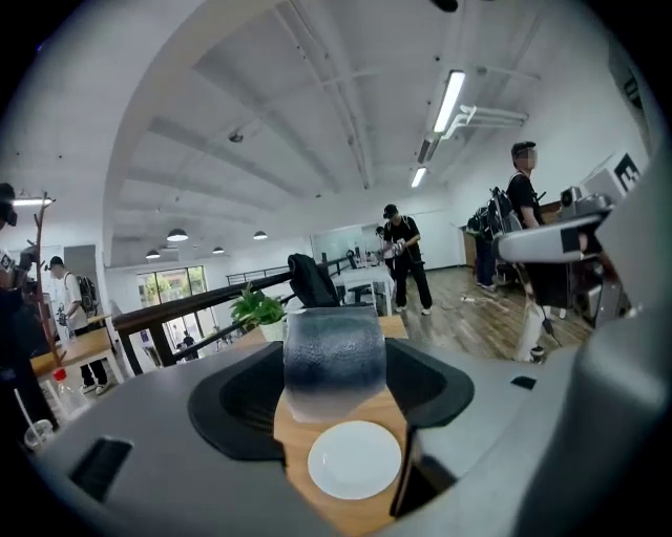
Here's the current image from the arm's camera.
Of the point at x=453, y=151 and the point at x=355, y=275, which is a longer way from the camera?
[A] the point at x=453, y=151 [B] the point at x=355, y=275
A
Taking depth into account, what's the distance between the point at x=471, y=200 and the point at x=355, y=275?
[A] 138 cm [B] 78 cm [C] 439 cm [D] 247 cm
C
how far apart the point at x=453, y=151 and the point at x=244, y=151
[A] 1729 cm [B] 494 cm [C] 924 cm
B
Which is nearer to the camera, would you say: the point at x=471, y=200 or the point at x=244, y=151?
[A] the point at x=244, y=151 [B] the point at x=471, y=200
A
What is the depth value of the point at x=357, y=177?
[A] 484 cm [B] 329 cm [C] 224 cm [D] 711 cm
A
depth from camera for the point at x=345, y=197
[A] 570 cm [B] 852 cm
A
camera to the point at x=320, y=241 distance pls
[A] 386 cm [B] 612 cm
B
